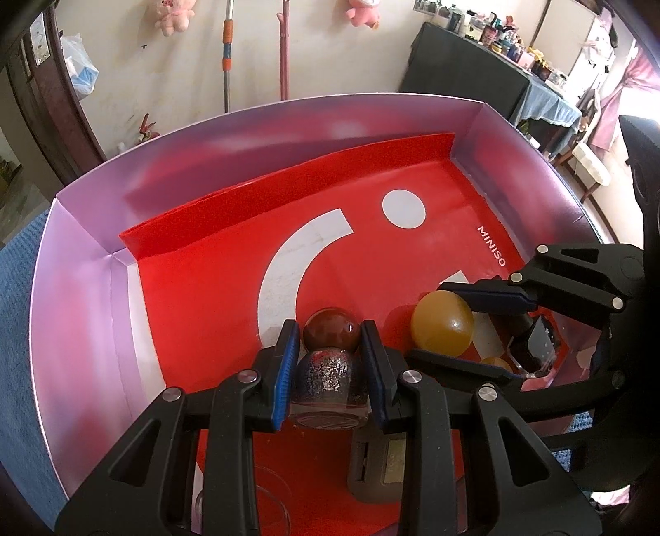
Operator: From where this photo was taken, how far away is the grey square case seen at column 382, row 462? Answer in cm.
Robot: approximately 8.4 cm
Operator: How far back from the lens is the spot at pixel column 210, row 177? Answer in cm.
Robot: approximately 12.7 cm
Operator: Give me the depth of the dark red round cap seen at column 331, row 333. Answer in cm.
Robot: approximately 10.6 cm
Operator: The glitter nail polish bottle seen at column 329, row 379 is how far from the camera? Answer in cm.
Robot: approximately 8.7 cm
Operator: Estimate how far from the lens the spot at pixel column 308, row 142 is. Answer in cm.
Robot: approximately 13.8 cm
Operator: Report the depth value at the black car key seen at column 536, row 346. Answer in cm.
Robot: approximately 11.2 cm
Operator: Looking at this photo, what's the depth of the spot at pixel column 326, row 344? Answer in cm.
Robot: approximately 10.5 cm
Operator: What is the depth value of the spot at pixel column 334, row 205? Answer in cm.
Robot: approximately 16.4 cm
